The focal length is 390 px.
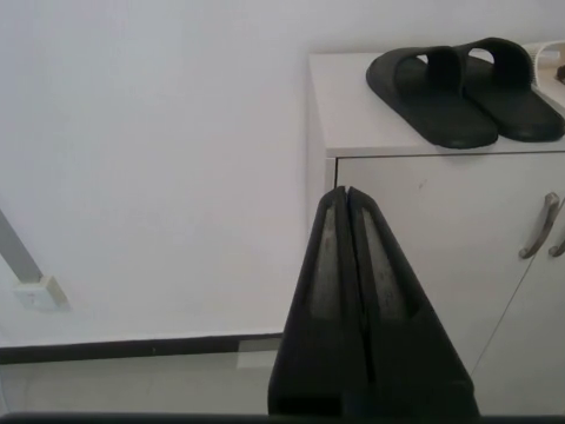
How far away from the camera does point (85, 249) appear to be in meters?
0.726

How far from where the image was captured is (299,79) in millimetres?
545

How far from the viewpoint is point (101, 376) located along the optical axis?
901mm

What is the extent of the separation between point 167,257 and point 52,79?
1.142 feet

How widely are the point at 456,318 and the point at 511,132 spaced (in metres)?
0.263

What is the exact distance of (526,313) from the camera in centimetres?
47.0

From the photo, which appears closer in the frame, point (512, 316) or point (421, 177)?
point (421, 177)

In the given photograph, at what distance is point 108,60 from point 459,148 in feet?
1.517

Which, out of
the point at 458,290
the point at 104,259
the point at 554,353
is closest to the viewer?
the point at 458,290

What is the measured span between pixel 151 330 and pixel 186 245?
0.917 ft

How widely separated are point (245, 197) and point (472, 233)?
38.9cm

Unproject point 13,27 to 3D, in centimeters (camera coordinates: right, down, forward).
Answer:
(-33.4, -23.0, 50.3)

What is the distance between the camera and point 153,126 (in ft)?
1.918

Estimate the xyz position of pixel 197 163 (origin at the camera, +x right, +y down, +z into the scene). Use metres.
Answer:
(-0.135, -0.078, 0.624)

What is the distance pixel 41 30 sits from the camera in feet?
1.656

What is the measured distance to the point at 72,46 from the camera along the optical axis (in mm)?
516

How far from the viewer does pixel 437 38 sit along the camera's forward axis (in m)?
0.520

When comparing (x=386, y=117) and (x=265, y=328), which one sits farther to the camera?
(x=265, y=328)

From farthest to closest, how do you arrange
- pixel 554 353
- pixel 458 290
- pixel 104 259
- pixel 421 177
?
pixel 104 259, pixel 554 353, pixel 458 290, pixel 421 177

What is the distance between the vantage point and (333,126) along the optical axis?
1.086 ft

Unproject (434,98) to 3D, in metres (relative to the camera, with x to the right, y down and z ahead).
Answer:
(0.145, -0.108, 0.351)

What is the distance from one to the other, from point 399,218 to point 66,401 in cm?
88.0

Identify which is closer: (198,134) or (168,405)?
(198,134)
